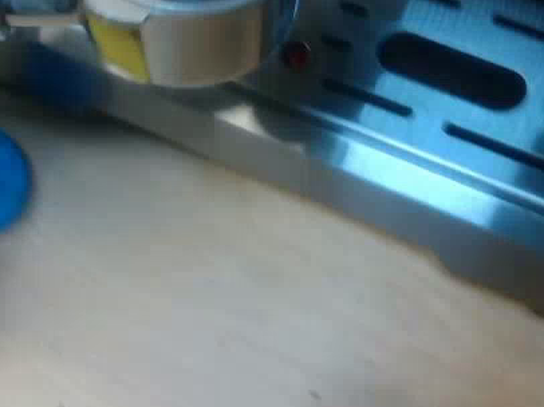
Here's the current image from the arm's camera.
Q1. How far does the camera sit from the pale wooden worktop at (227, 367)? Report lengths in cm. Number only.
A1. 32.9

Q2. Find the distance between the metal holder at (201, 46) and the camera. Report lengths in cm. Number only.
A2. 19.4

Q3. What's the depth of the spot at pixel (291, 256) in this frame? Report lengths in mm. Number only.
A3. 344

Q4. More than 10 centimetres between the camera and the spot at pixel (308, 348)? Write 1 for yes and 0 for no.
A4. 1

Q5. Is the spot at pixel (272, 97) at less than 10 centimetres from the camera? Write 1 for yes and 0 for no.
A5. 0

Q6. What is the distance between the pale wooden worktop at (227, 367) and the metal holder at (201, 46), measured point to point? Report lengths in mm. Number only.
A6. 171

